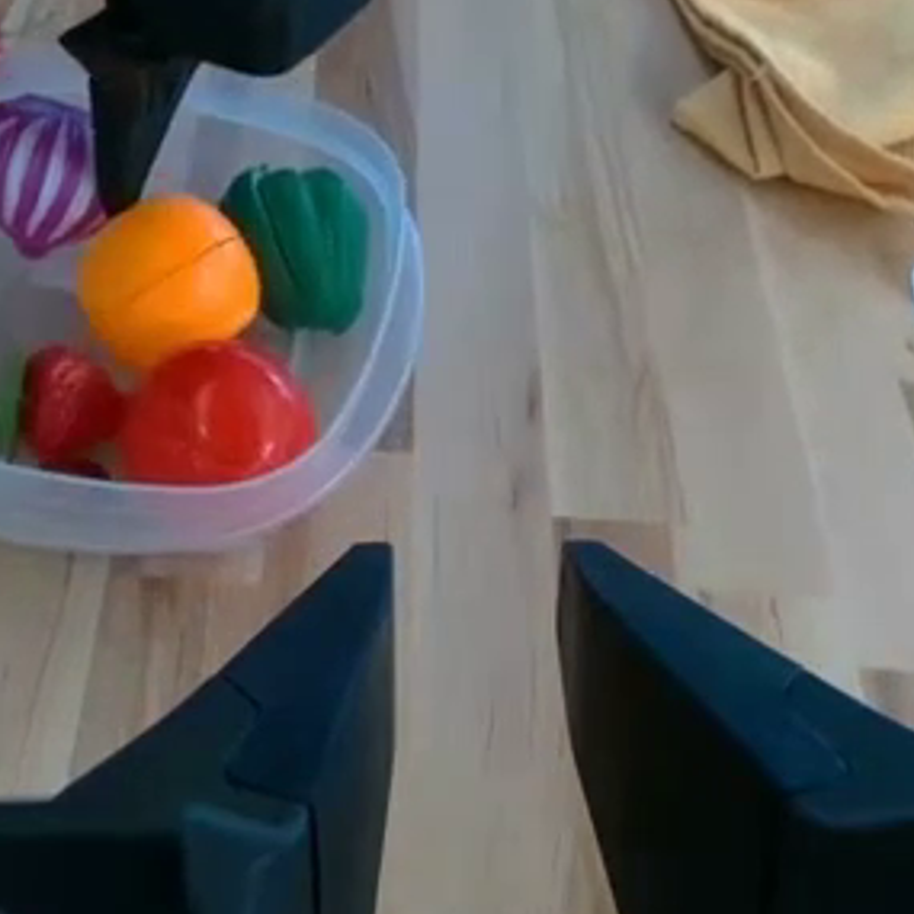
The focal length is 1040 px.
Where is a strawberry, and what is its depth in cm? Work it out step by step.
Pixel: (68, 389)
Edges: (24, 404), (123, 404)
Span in the image = 123 - 24 = 99 px
Actual span: about 2.7 cm
Distance from the camera = focal length * actual span / span in the image = 1040 * 2.7 / 99 = 28.4 cm
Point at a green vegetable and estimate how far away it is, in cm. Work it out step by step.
Pixel: (296, 213)
Edges: (295, 171), (295, 328)
Span in the image = 328 - 171 = 157 px
Actual span: about 5.0 cm
Distance from the camera = focal length * actual span / span in the image = 1040 * 5.0 / 157 = 33.1 cm
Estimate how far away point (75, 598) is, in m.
0.289
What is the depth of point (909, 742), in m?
0.064
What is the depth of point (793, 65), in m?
0.443
